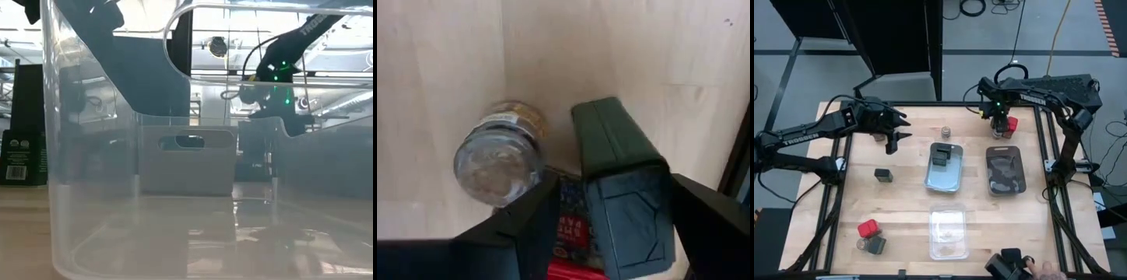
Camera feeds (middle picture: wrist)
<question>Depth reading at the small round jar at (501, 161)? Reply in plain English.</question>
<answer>That's 111 mm.</answer>
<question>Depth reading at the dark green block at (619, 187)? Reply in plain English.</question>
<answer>That's 80 mm.</answer>
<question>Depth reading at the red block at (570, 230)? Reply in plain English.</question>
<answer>That's 137 mm.</answer>
